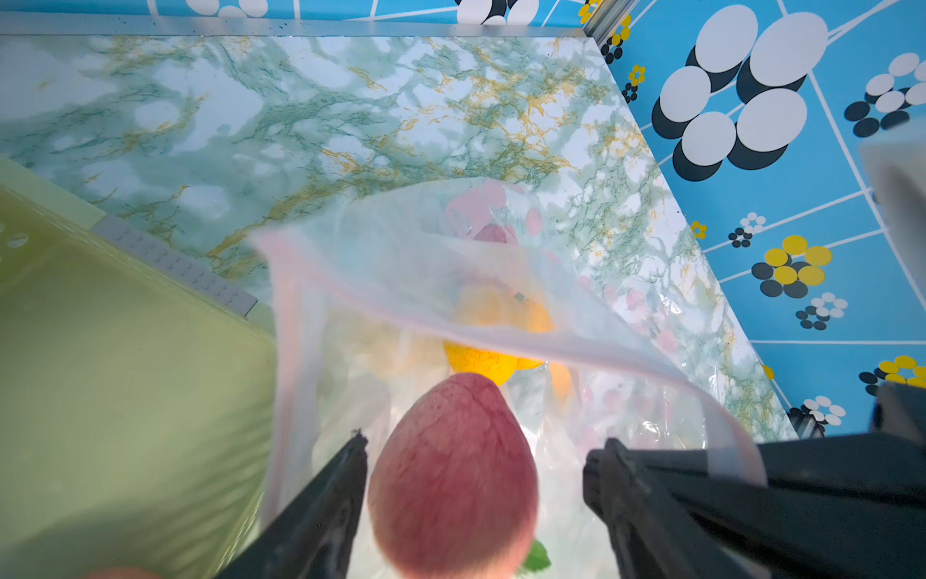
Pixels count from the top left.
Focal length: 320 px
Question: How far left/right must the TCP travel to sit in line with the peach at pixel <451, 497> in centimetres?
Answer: 0.8 cm to the left.

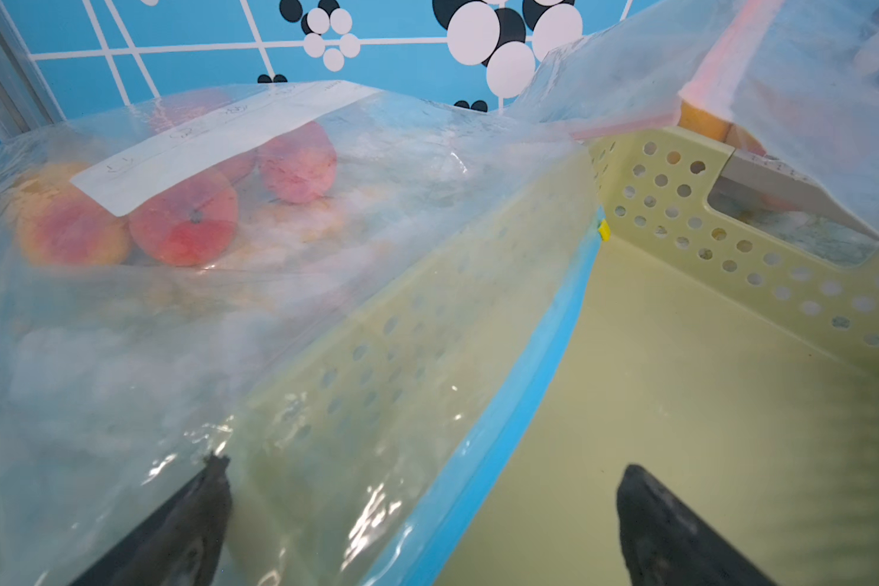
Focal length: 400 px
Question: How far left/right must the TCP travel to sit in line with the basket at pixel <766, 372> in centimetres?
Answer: 20.3 cm to the right.

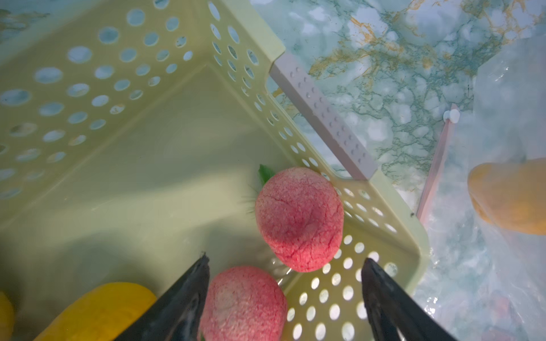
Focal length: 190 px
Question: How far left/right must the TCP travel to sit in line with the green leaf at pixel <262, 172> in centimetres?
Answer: 1.7 cm to the left.

